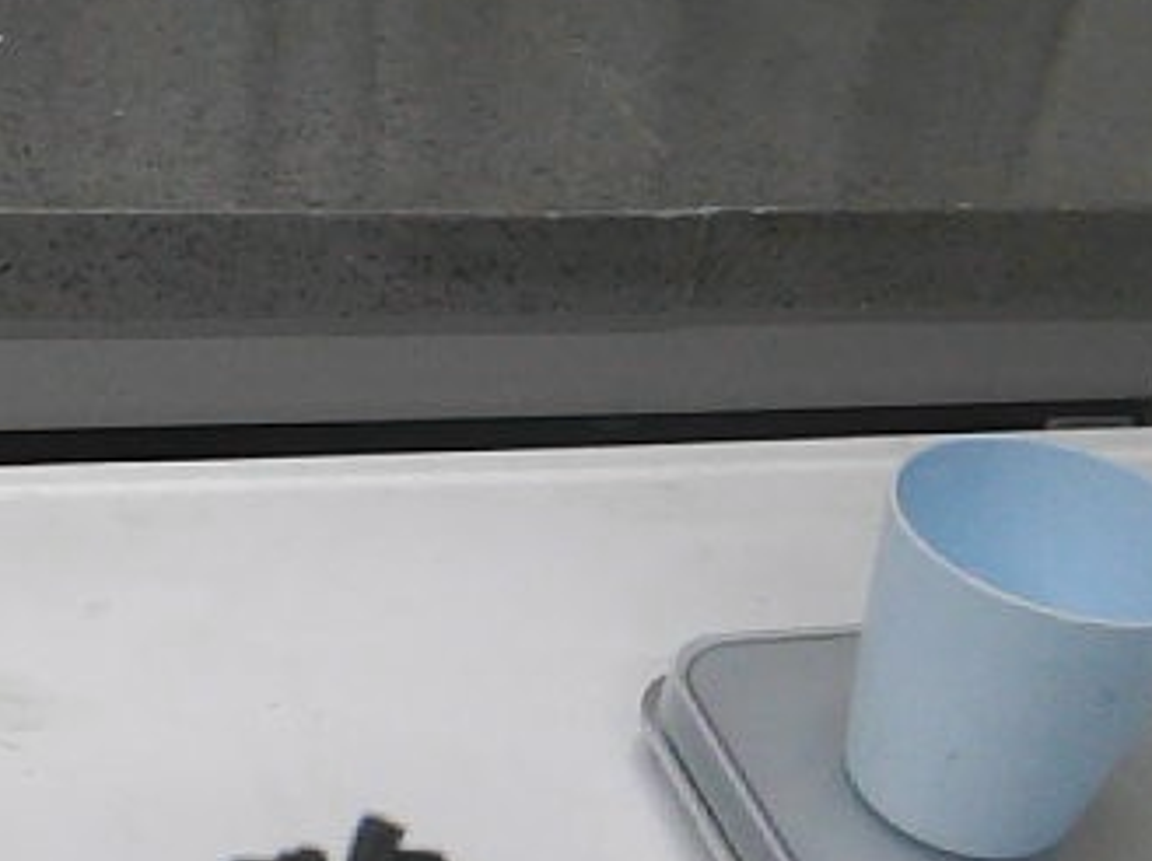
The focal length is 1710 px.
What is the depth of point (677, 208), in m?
0.581
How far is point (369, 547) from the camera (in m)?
0.574
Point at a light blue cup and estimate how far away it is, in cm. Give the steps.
Pixel: (964, 719)
Endpoints: (955, 852), (1088, 454)
Size in the image = √((1088 - 955)² + (852 - 454)²) = 420 px
Real size ≈ 10.0 cm
Distance = focal length × real size / size in the image = 1710 × 10.0 / 420 = 40.7 cm
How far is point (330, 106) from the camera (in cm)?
63.2
